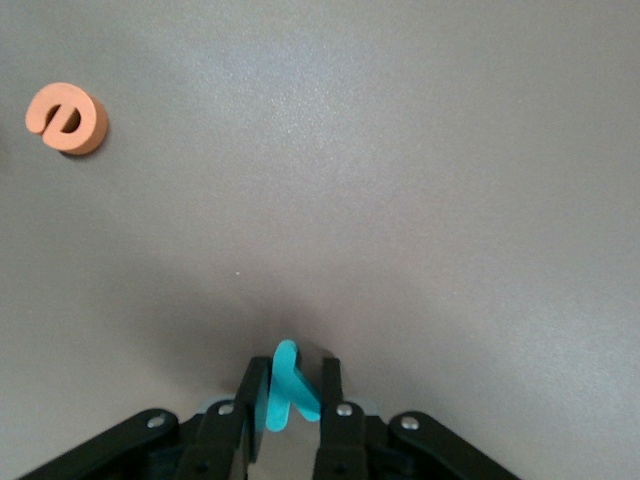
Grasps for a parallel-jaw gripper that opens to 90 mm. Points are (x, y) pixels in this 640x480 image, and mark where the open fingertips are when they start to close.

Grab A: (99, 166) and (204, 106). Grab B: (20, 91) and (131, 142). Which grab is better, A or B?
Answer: B

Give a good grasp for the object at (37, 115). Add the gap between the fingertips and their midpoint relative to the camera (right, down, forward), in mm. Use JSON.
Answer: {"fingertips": [[52, 176], [96, 64]], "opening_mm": 47, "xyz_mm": [-97, -47, 150]}

